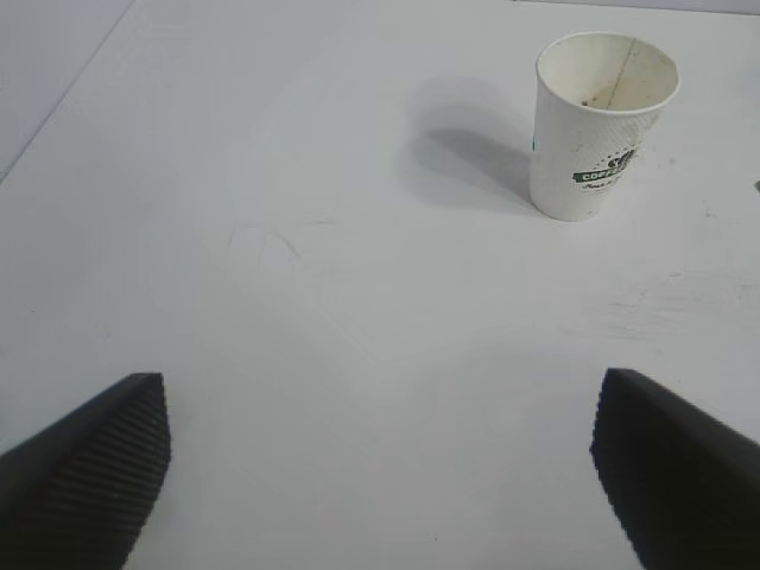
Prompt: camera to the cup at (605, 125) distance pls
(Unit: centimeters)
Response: 36.7 centimeters

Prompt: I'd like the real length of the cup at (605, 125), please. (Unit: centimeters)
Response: 12.7 centimeters

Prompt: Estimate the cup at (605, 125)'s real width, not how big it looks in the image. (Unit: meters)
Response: 0.076 meters

